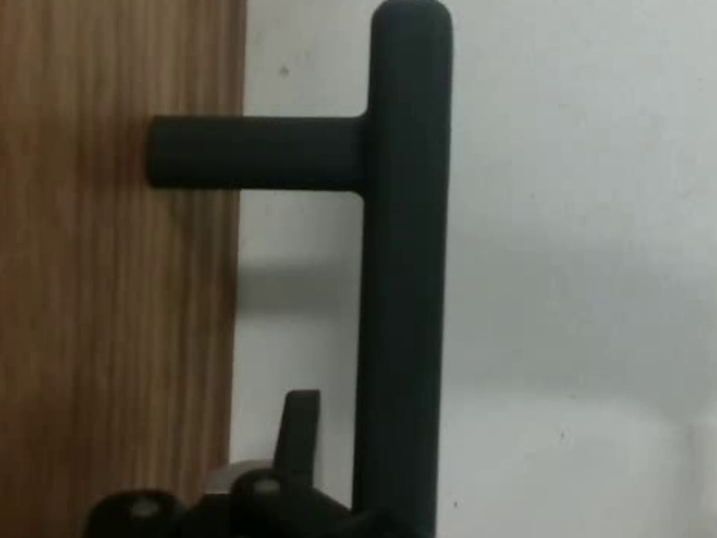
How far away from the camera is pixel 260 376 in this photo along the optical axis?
24.3 centimetres

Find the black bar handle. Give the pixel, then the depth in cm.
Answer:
[407, 252], 16.4 cm

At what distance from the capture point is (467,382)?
23.2 cm

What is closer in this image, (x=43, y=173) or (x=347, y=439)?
(x=43, y=173)

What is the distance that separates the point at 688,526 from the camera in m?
0.222

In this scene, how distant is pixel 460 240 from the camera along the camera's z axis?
0.233 metres

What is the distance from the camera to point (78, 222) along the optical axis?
0.482ft

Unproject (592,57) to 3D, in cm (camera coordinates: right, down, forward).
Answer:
(5.8, -5.3, 22.9)

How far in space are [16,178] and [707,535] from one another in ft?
0.579

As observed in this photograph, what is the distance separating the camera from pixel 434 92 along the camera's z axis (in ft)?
0.536

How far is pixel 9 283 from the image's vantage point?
0.416ft

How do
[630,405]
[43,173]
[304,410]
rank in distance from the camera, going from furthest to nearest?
1. [630,405]
2. [304,410]
3. [43,173]

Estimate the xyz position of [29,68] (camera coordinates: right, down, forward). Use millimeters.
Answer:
(-46, -28, 130)

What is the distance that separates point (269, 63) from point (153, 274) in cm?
8.6

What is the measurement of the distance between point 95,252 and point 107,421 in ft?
0.098

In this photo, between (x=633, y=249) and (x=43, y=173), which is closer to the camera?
(x=43, y=173)

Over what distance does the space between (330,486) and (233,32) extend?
0.389 feet

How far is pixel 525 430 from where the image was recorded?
0.752ft
